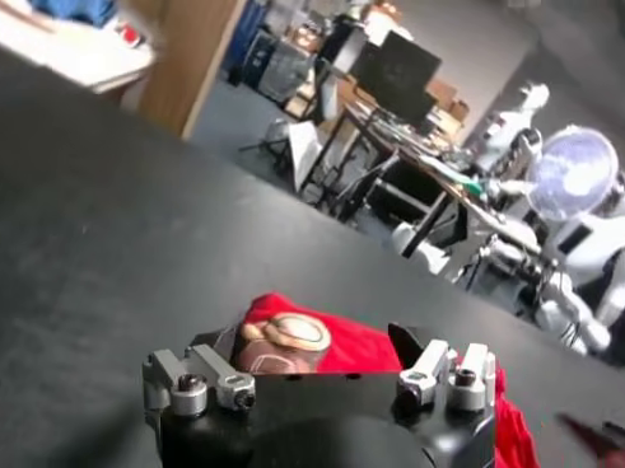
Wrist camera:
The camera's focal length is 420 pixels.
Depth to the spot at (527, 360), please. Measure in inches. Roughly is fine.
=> It's 23in away.
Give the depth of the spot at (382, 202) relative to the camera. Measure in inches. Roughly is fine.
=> The depth is 165in.
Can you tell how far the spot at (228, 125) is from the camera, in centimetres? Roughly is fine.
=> The depth is 379cm.
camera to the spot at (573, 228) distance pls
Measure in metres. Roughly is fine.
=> 2.00m from the camera.
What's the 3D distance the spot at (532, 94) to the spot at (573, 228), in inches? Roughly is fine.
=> Around 46in.
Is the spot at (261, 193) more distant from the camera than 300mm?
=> yes
